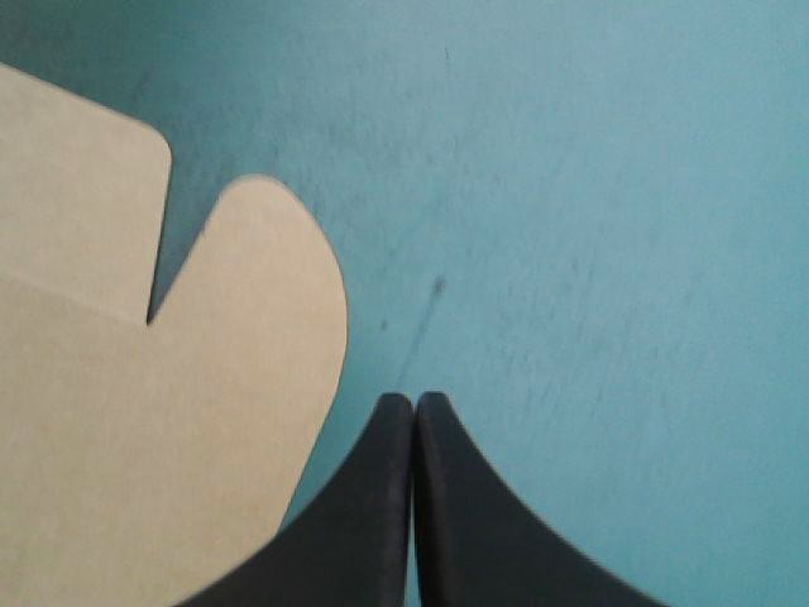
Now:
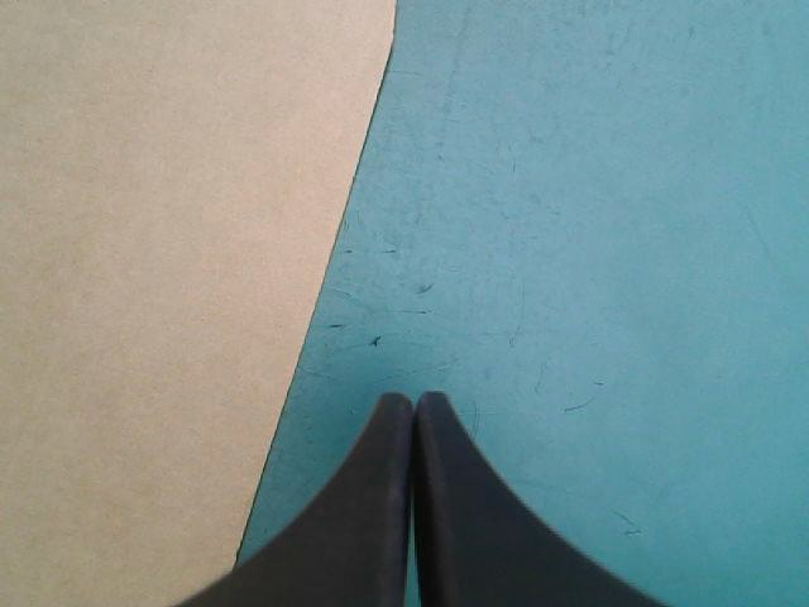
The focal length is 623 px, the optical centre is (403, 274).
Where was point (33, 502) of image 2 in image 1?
out of view
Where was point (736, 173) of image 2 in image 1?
[616, 539]
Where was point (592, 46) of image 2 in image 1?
[510, 411]
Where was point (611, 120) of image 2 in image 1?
[518, 482]
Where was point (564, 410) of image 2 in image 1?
out of view
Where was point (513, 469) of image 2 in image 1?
out of view
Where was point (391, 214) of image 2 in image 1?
hidden
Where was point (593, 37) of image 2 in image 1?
[512, 403]
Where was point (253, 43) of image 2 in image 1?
[209, 388]
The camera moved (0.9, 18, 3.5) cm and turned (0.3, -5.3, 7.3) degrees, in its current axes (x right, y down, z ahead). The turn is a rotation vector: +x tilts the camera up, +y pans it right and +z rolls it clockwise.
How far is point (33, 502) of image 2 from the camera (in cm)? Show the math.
In image 1: out of view, so can't triangulate
Depth ≈ 26.1 cm
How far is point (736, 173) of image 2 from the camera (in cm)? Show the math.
In image 1: (616, 539)
Lens distortion: small
With the camera's turn undone = (616, 539) rotated by (-0.3, 5.3, -7.3) degrees = (717, 519)
Shift in y = 519 - 173 = 346 px
Pixels from centre = 519 - 274 = 245 px
Depth = (focal length × move down - pixels from centre × move ahead) / shift = (623 × 18 - 245 × 3.5) / 346 = (11214 - 857.5) / 346 = 10356.5 / 346 = 29.9 cm
